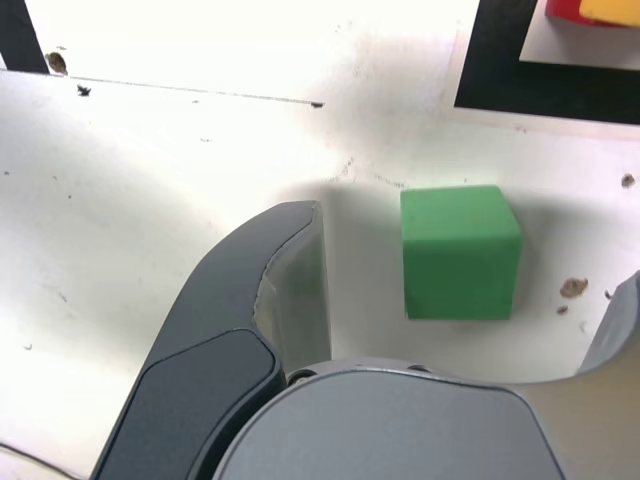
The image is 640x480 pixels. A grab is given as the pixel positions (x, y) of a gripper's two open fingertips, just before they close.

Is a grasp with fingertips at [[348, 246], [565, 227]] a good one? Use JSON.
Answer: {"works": true}

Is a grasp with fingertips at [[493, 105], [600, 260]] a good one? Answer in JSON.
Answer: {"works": false, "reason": "slips"}

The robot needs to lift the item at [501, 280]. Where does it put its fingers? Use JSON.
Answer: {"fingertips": [[375, 240], [528, 237]]}

